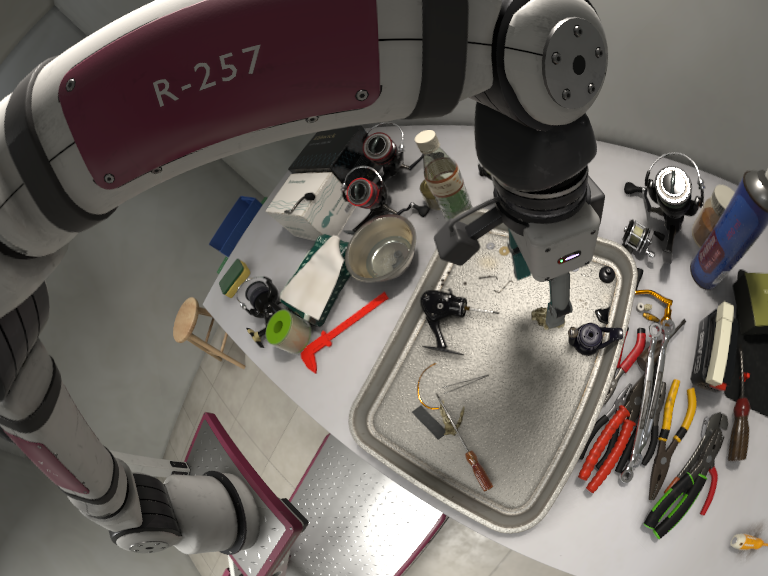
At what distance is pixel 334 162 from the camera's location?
561 mm

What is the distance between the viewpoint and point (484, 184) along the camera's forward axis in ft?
1.687

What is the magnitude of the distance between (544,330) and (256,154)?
1.555 metres

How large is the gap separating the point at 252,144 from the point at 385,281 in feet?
1.449

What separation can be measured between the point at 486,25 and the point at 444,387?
1.309 ft

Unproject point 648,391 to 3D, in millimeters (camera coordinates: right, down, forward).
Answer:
(318, 124, 237)

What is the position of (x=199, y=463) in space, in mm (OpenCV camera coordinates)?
(-410, 390, 483)

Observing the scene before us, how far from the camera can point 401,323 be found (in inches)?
17.19

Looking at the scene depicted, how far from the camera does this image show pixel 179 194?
1527 millimetres

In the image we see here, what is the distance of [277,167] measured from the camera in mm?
1409

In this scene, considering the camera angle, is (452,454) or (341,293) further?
(341,293)

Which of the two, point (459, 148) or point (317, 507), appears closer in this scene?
point (459, 148)

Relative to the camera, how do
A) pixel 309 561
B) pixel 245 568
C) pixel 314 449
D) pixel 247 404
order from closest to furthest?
pixel 245 568 → pixel 309 561 → pixel 314 449 → pixel 247 404

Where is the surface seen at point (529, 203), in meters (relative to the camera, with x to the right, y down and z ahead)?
(0.083, -0.048, 0.150)

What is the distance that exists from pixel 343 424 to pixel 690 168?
80.3 cm

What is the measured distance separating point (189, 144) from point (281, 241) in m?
0.699

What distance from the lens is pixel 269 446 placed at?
136.8cm

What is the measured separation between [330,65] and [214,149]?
44mm

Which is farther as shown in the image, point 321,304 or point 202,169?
point 202,169

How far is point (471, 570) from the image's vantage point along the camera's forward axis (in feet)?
2.362

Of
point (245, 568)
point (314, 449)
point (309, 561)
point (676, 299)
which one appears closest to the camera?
point (676, 299)

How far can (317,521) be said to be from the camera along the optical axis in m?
0.849

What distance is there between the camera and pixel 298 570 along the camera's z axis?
76.3cm
